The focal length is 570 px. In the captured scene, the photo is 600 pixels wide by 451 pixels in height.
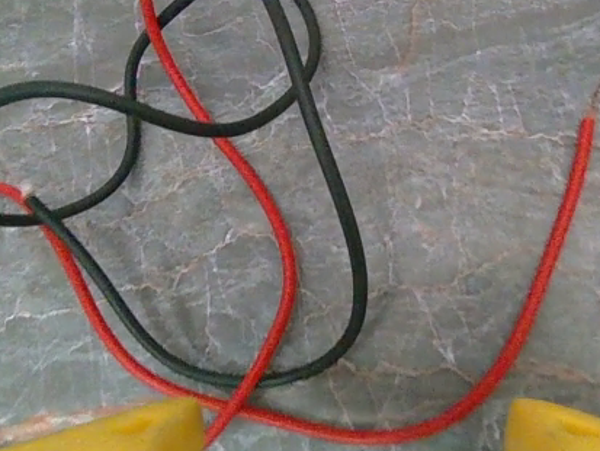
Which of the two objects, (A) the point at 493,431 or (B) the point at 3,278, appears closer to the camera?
(A) the point at 493,431

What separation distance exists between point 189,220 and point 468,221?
74 mm

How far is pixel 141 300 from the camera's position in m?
0.16

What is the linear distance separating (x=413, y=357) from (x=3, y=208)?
128 mm

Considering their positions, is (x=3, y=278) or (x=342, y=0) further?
(x=3, y=278)

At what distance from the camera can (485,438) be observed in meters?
0.13

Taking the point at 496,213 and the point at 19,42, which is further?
the point at 19,42

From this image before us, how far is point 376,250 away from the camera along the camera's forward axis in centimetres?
14.0

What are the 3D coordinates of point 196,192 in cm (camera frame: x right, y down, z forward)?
(-2.8, -0.9, 15.8)

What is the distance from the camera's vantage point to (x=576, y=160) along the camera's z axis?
12.7 centimetres

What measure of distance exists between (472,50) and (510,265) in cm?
5.5

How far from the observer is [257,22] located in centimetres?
16.0

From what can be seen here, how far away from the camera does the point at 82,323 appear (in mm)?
163

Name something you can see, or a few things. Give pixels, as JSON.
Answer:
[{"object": "red wire", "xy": [286, 255]}, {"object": "black wire", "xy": [356, 249]}]

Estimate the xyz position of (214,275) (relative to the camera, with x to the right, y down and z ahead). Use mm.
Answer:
(-22, 13, 153)

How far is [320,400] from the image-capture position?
0.14 m

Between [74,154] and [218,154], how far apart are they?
46 mm

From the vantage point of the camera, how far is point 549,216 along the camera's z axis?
12.8cm
